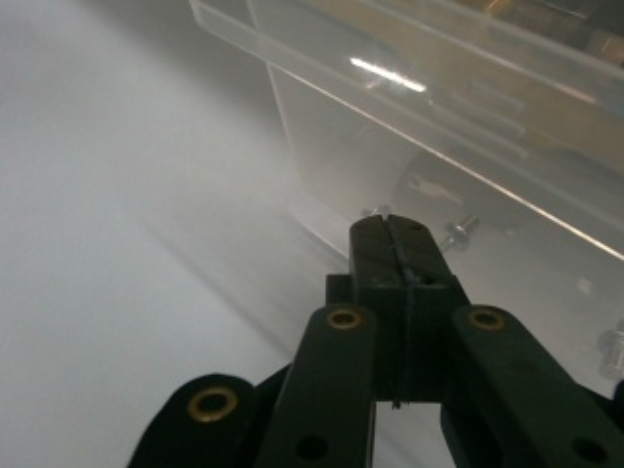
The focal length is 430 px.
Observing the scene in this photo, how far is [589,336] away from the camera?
127mm

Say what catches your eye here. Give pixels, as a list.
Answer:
- drawer (519, 147)

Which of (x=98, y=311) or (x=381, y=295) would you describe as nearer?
(x=381, y=295)

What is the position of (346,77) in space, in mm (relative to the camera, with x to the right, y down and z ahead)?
(16, -74, 198)

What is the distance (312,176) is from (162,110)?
3.20 inches

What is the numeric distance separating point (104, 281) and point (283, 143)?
0.284ft

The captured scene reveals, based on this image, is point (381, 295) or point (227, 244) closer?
point (381, 295)

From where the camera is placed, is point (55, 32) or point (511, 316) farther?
point (55, 32)

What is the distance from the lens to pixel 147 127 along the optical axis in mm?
194

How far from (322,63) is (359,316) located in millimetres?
162

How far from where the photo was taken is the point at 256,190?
17.0 cm

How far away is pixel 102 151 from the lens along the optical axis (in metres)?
0.189

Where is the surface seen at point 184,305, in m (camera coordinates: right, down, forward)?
(-0.043, 0.024, 0.148)

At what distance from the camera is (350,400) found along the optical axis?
0.181 feet

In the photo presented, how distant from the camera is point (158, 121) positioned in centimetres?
19.6

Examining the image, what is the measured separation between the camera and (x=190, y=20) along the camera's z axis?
234mm

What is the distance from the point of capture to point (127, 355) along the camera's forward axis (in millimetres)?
141

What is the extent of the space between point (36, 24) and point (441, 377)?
279 millimetres
